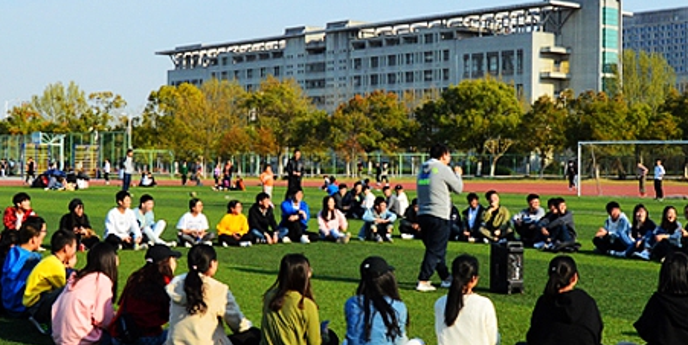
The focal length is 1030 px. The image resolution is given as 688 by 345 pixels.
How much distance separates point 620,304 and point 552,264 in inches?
184

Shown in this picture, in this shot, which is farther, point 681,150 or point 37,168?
point 37,168

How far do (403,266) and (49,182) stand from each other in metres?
34.0

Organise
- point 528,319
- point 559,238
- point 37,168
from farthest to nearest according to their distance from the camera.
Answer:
point 37,168, point 559,238, point 528,319

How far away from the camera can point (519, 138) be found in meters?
76.3

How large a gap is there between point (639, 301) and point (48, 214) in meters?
20.2

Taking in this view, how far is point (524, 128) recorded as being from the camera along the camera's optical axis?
7562 centimetres

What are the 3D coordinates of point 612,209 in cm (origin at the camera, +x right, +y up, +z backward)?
(464, -65, -1751)

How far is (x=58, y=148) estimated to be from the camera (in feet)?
239

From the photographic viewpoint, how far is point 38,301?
10.1 meters

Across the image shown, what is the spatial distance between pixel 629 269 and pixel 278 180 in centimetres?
5616

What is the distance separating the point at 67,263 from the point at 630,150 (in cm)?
4189

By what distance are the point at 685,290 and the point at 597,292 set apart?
5723mm

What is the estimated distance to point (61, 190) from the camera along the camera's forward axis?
4593 cm

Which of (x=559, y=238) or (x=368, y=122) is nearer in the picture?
(x=559, y=238)

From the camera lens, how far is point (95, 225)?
2441 cm

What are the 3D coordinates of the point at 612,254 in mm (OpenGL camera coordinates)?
(4627, -1412, -17479)

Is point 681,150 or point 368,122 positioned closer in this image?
point 681,150

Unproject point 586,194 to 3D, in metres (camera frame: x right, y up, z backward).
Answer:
(10.38, -0.96, -43.44)

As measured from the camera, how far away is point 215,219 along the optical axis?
27.2 meters

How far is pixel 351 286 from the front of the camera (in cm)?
1347

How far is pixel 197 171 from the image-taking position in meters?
61.4

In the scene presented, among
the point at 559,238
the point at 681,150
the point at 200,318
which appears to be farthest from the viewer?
the point at 681,150
